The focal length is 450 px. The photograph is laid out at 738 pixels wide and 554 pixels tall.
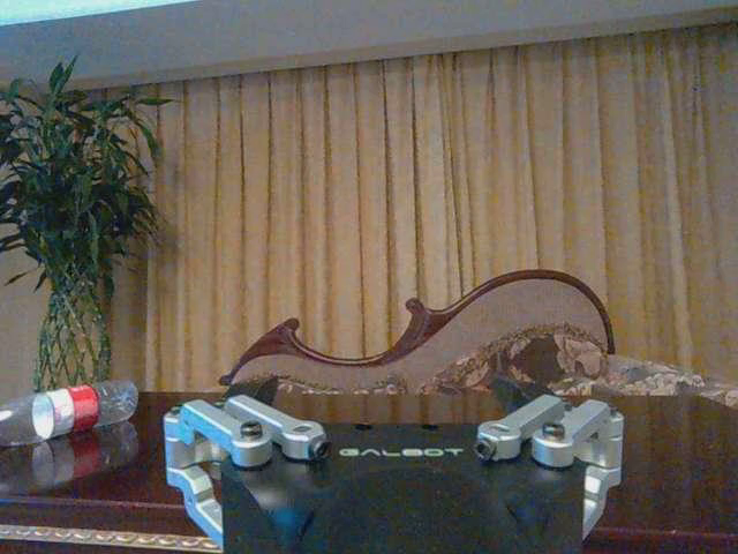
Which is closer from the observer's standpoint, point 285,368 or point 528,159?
point 285,368

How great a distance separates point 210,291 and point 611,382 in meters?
2.149

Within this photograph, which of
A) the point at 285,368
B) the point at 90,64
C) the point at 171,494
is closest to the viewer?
the point at 171,494

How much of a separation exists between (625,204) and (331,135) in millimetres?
1654

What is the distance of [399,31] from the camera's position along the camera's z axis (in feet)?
7.339

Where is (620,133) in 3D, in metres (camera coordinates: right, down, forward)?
(1.374, -0.787, 2.401)

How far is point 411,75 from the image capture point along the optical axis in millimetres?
2554

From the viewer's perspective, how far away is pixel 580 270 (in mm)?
2396

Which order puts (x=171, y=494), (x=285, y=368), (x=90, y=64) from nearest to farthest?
(x=171, y=494) < (x=285, y=368) < (x=90, y=64)

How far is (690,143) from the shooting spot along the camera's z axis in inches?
92.64

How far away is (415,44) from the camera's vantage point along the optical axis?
238.4 cm

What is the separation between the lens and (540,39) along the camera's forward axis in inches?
94.11

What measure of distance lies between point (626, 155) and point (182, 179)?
253.9cm

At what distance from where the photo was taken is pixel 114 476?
1.537ft

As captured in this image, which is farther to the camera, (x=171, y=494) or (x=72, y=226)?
(x=72, y=226)

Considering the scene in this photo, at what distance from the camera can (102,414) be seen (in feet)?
2.069

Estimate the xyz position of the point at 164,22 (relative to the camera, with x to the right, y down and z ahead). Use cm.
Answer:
(-92.8, -119.5, 207.4)

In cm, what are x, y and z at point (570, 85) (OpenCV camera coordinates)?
(112.6, -106.3, 245.4)

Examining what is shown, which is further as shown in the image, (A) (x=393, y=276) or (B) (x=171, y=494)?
(A) (x=393, y=276)

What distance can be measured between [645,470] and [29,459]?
2.214ft

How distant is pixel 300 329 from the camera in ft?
8.451

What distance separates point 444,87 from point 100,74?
77.74 inches

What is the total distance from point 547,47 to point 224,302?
2.346 m
